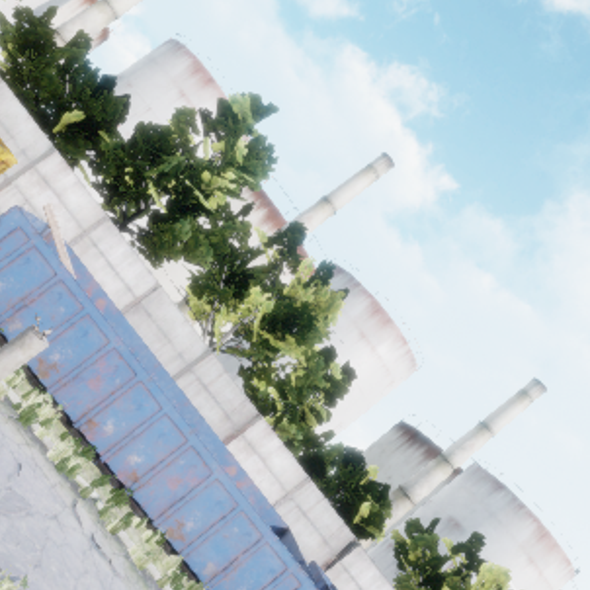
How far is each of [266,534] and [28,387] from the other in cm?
657

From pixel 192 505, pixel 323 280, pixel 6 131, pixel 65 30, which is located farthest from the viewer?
pixel 65 30

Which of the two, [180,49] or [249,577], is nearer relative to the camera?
[249,577]

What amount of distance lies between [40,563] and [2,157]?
1250cm

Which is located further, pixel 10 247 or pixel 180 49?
pixel 180 49

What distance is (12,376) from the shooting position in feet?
41.4

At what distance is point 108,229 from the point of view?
836 inches

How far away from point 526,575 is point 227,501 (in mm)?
50315

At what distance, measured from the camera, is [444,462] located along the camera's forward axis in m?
56.5

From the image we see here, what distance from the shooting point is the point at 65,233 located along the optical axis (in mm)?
20980

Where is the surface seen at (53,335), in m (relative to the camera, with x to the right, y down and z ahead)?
(-5.63, 0.93, 14.18)

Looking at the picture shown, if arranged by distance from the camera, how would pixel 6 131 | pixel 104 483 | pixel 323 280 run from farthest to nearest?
1. pixel 323 280
2. pixel 6 131
3. pixel 104 483

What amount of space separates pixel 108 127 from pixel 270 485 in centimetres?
1684

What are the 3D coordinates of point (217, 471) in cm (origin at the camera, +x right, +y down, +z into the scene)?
(-189, 423, 1481)

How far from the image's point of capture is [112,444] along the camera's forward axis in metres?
14.4

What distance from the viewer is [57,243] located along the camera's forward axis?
1722cm

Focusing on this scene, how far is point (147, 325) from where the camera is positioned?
21321 millimetres

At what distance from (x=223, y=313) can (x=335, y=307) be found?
4.52 metres

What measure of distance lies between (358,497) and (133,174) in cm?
1649

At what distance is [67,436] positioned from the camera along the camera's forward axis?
44.3 feet

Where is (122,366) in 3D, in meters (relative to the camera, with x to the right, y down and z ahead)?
(-4.12, 1.69, 14.50)

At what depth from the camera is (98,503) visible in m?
12.6

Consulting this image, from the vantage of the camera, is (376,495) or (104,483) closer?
(104,483)
